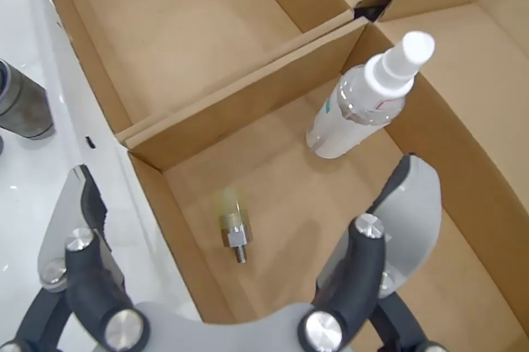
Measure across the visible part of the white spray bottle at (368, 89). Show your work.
Physical size ≈ 3.9 cm
Edge pixels: (353, 66), (391, 122)
Apparent size = √((391 - 353)² + (122 - 66)²) = 68 px
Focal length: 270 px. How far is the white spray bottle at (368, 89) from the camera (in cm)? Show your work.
Distance = focal length · physical size / apparent size = 270 · 3.9 / 68 = 15.5 cm
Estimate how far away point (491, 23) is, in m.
0.269
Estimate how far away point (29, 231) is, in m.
0.239
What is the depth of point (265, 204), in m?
0.232
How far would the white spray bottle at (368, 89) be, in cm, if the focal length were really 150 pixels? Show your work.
Distance = focal length · physical size / apparent size = 150 · 3.9 / 68 = 8.6 cm
